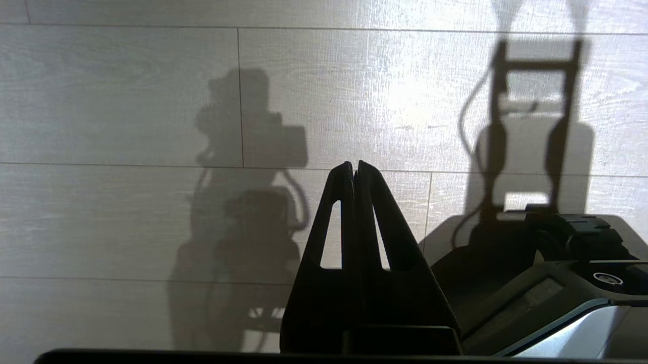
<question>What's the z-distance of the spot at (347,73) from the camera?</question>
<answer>18.1 in.</answer>
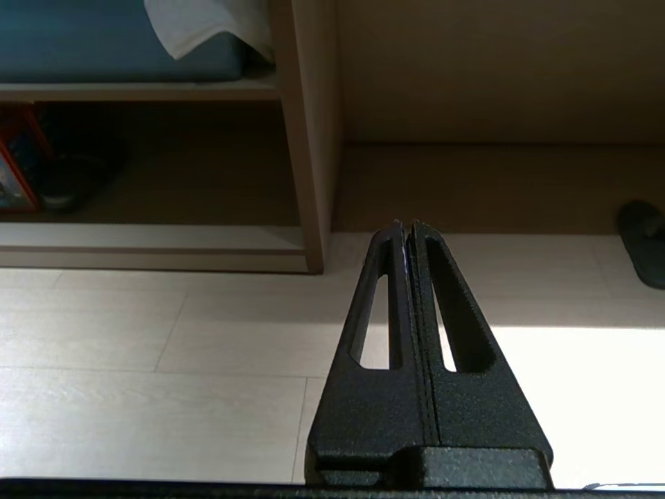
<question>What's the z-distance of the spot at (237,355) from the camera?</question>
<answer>34.7 in.</answer>
